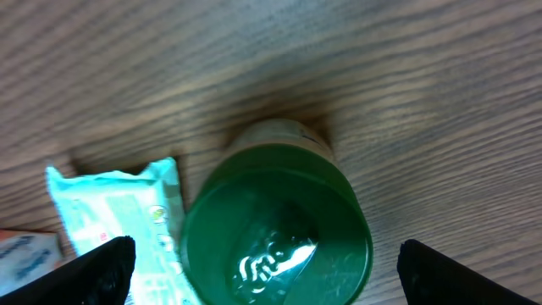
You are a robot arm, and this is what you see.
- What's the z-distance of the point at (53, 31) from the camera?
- 0.156 m
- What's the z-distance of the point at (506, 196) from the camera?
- 0.169 m
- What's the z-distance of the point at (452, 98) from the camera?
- 0.154 m
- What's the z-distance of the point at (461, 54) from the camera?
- 0.147 m
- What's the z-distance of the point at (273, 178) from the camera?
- 0.087 m
